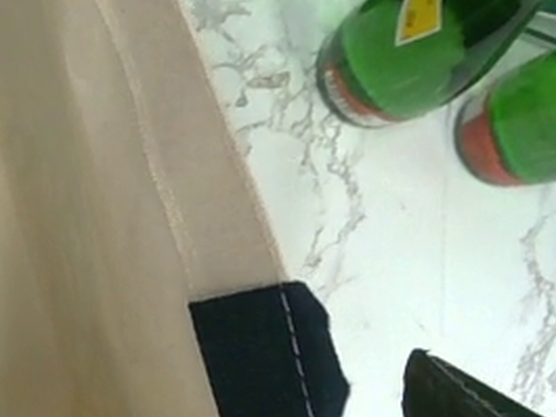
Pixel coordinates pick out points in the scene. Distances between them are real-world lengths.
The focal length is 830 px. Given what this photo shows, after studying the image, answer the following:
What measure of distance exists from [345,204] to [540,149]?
106 mm

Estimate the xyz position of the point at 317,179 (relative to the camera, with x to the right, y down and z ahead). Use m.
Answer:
(0.021, -0.016, 0.479)

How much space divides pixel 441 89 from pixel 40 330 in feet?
0.756

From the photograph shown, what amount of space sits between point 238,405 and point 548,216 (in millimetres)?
375

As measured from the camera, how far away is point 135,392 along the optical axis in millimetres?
261

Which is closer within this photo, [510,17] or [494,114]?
[510,17]

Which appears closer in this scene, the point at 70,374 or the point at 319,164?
the point at 70,374

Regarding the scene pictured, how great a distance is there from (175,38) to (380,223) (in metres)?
0.309

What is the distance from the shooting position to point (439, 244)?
501mm

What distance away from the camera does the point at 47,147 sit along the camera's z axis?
322mm

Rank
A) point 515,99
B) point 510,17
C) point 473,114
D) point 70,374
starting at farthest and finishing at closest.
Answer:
point 473,114 → point 515,99 → point 70,374 → point 510,17

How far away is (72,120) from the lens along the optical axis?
250 millimetres

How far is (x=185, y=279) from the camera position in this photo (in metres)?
0.209

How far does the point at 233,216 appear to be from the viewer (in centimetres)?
19.9

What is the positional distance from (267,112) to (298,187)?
46mm

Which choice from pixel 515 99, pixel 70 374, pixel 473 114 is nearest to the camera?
pixel 70 374

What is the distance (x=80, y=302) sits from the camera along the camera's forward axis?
1.026 ft

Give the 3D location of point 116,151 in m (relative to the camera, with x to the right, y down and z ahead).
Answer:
(-0.044, -0.015, 0.219)

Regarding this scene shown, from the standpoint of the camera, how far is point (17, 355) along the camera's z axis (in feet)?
1.304

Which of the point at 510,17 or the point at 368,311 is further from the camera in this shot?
the point at 368,311

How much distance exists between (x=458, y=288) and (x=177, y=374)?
30.9cm

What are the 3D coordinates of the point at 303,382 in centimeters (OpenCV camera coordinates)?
(0.6, 4.2, 19.6)

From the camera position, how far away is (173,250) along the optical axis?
21.0 cm
